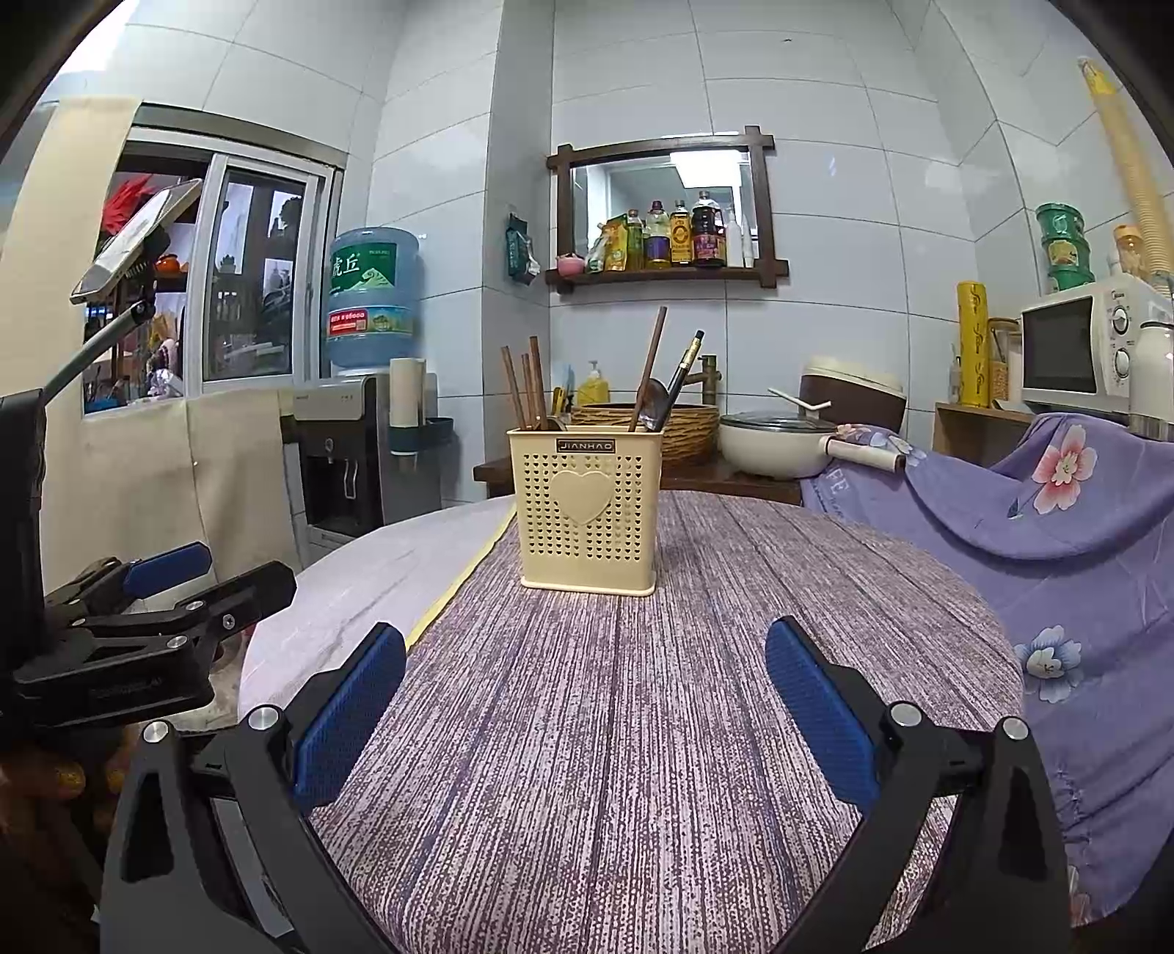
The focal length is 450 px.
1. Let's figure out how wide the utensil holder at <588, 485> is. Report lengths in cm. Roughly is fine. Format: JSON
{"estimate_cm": 13}
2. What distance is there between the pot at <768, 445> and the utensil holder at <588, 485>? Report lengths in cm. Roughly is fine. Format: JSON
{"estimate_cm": 62}
